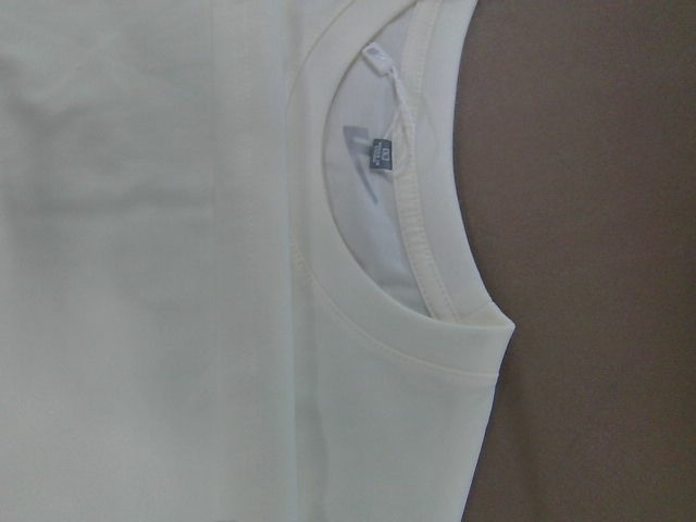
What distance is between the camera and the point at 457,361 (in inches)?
8.73

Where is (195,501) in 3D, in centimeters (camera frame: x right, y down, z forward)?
(-6.9, 10.9, 22.5)

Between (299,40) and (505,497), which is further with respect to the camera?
(299,40)

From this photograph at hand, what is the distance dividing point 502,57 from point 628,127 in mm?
65

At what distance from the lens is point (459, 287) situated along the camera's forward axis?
0.746ft

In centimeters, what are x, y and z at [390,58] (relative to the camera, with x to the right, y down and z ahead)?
(1.9, -9.4, 23.4)

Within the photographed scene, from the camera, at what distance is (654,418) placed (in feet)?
0.714

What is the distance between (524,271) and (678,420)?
3.58 inches

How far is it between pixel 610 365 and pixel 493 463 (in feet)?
0.221

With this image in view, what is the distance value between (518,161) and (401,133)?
5.5 cm

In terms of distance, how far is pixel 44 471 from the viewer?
23.3 centimetres

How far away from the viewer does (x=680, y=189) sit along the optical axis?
0.223 meters

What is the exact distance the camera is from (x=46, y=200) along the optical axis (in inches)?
9.72

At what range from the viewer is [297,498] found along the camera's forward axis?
0.727 feet

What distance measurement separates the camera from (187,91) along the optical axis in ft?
0.802

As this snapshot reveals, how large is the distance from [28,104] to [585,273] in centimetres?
28.0

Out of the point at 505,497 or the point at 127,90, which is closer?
the point at 505,497

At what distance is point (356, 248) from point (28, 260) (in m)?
0.160

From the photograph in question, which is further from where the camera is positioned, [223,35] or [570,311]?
[223,35]

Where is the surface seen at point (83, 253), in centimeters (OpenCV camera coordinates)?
(-12.9, -0.3, 24.3)

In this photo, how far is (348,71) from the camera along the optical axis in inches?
9.35
